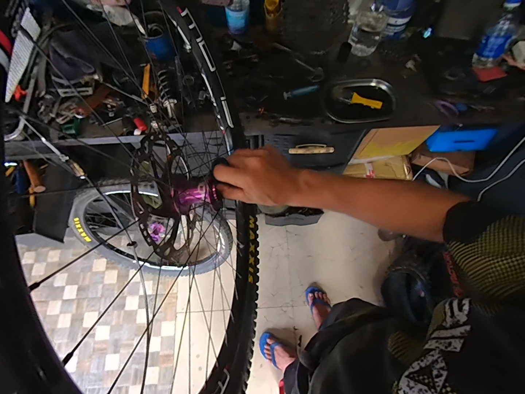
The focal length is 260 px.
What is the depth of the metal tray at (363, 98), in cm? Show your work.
Edges: (322, 104), (396, 98)
Physical span ≈ 21.2 cm
Apparent span = √((396 - 322)² + (104 - 98)²) = 74 px
Depth = focal length × physical span / apparent span = 260 × 21.2 / 74 = 74.5 cm
